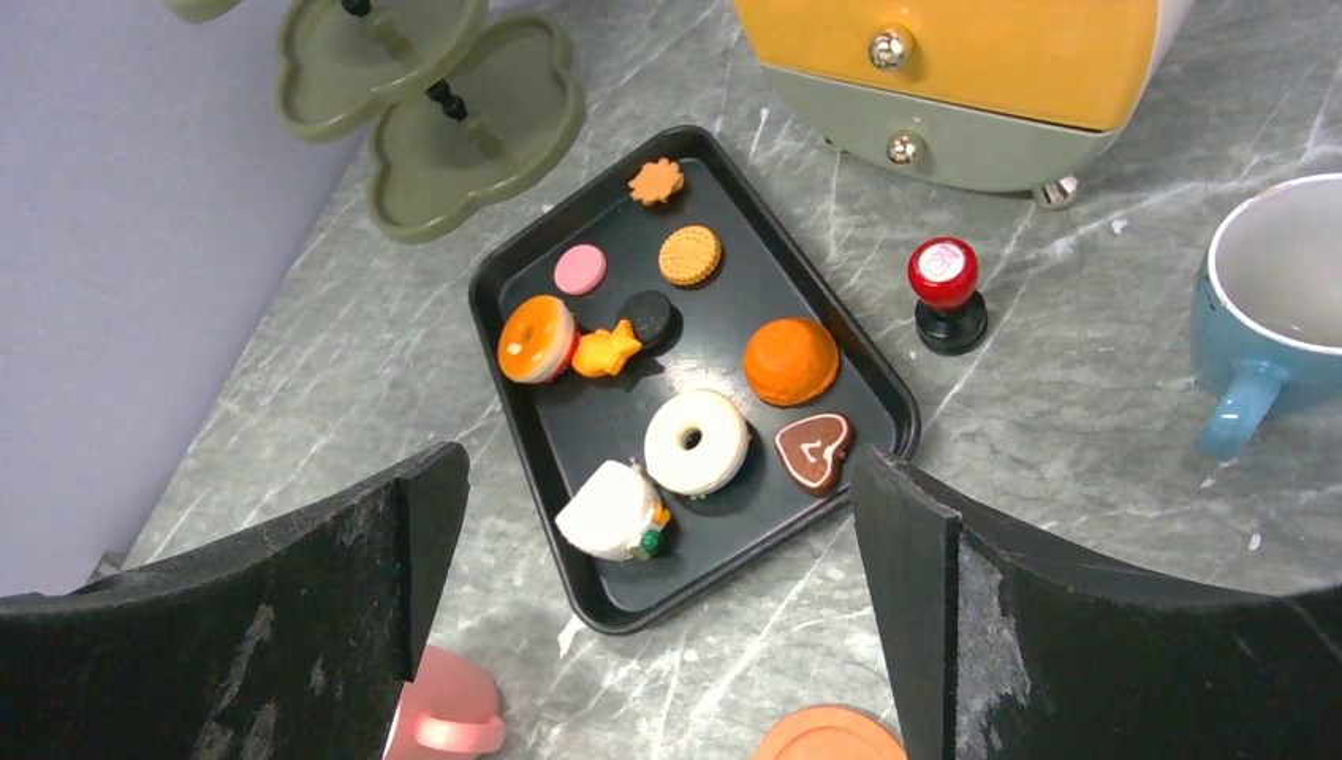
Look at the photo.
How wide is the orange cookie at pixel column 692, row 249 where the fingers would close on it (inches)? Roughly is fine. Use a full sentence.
The real width of the orange cookie at pixel column 692, row 249 is roughly 2 in.
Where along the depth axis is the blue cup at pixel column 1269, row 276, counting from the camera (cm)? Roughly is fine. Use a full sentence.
The depth of the blue cup at pixel column 1269, row 276 is 31 cm.
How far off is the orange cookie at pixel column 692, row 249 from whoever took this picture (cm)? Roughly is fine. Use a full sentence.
The camera is separated from the orange cookie at pixel column 692, row 249 by 51 cm.
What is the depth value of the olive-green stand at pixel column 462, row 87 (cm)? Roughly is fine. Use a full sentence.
From where the picture was taken, the olive-green stand at pixel column 462, row 87 is about 73 cm away.
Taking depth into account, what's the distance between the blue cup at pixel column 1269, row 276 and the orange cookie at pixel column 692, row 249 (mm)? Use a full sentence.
The distance of the blue cup at pixel column 1269, row 276 from the orange cookie at pixel column 692, row 249 is about 334 mm.
